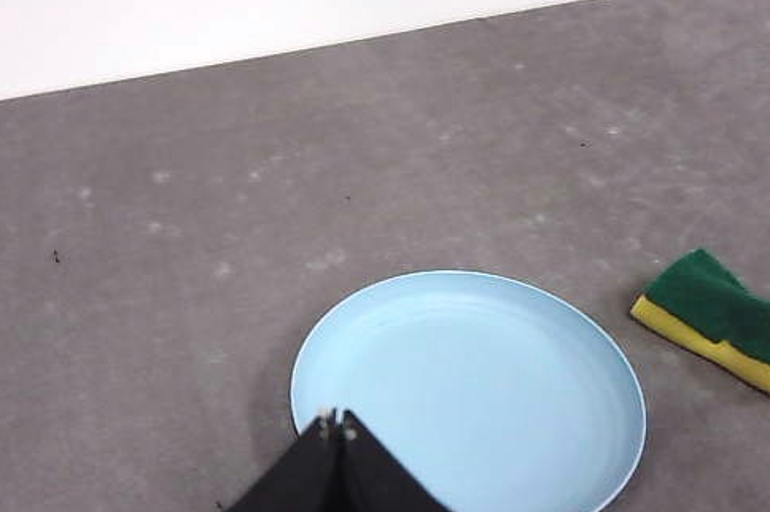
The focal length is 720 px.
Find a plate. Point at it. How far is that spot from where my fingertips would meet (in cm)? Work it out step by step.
Where the fingertips would meet: at (336, 435), depth ~ 13.3 cm
Plate: at (486, 382), depth ~ 44.7 cm
Forward = object depth - fingertip depth = 44.7 - 13.3 = 31.4 cm
Right of the fingertips ~ 9.2 cm
Down from the fingertips ~ 3.1 cm
Straight-line distance = sqrt(forward**2 + right**2 + down**2) = sqrt(31.4**2 + 9.2**2 + 3.1**2) = 32.9 cm
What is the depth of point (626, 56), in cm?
77.9
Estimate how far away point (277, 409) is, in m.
0.442
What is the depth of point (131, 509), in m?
0.394
